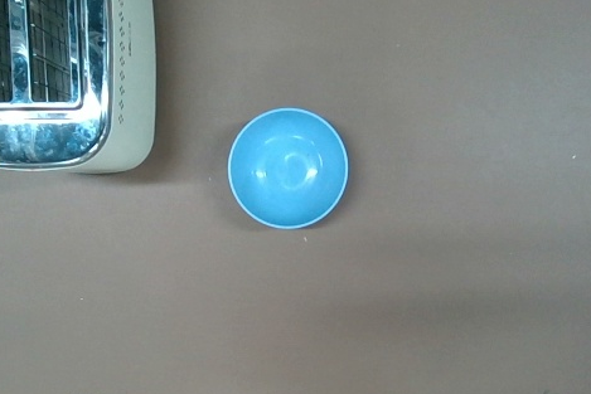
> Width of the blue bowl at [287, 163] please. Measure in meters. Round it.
about 0.14 meters
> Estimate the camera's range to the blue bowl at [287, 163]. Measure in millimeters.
about 589 millimeters
